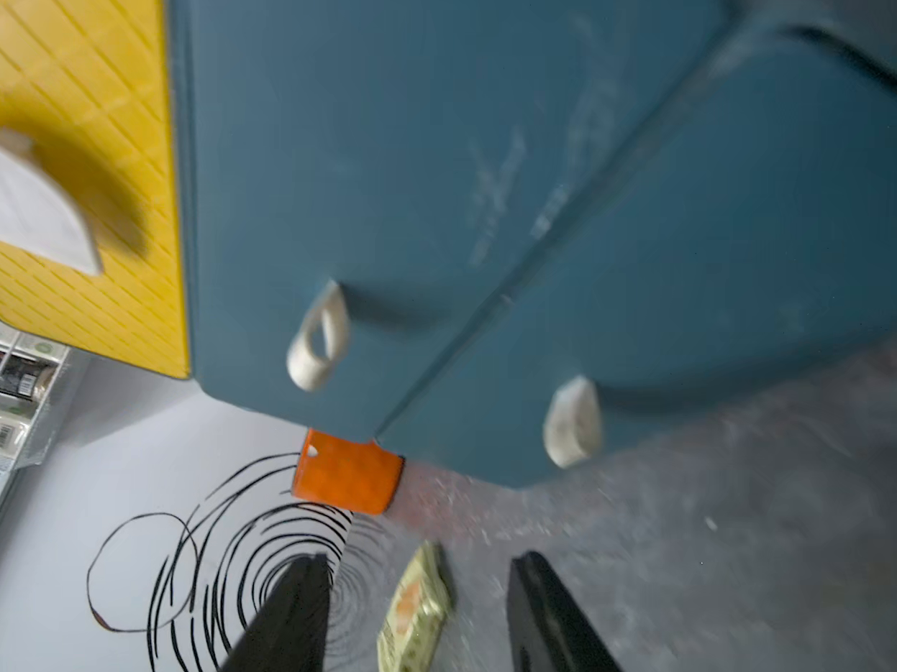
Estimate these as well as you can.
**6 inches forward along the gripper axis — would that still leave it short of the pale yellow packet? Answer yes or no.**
no

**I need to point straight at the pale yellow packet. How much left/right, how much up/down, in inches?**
left 0.0, then down 6.6

